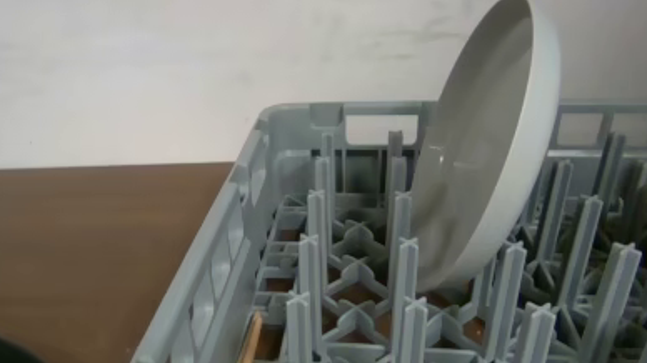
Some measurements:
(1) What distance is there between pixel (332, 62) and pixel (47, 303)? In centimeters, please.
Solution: 37.0 cm
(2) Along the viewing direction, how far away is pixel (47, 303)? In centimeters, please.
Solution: 39.6 cm
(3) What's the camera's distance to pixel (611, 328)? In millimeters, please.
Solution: 307 mm
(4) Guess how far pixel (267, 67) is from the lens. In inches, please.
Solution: 23.3 in
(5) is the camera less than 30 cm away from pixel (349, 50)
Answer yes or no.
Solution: no
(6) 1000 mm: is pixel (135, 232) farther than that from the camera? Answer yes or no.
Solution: no
